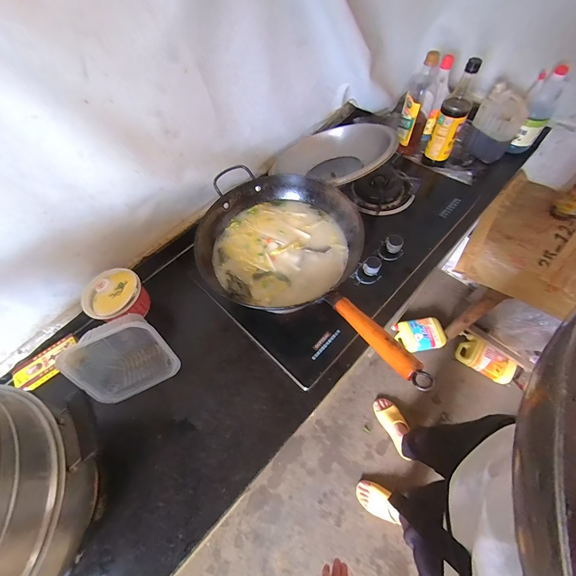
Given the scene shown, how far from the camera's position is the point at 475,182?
82.1 cm

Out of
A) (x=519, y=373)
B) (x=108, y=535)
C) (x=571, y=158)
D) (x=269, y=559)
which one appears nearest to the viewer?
(x=108, y=535)

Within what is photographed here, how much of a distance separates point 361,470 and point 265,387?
846 millimetres

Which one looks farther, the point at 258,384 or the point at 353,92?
the point at 353,92

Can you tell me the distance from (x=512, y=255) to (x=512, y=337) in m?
0.42

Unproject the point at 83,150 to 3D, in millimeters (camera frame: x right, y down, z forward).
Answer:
(-358, -241, 504)

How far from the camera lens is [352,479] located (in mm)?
1154

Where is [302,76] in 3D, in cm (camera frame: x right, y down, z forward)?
(3.9, -55.3, 75.3)

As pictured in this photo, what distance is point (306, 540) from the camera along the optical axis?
107.6 centimetres

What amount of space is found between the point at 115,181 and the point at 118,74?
7.11 inches

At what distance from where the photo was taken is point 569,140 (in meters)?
0.84

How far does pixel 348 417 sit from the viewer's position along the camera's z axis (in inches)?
49.78

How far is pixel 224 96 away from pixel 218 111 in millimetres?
32

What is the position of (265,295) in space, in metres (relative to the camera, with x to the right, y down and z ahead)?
(-0.046, 0.014, 0.581)

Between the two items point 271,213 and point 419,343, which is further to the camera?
point 419,343

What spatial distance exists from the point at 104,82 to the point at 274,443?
2.294ft

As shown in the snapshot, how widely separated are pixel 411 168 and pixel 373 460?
1.11m

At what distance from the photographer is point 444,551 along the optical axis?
38.7 cm

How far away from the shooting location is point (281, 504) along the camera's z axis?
44.30 inches

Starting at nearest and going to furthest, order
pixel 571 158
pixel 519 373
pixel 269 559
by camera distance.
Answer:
1. pixel 571 158
2. pixel 269 559
3. pixel 519 373

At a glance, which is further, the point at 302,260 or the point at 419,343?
the point at 419,343

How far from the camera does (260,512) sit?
111.8cm

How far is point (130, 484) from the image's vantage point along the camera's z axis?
0.53 meters
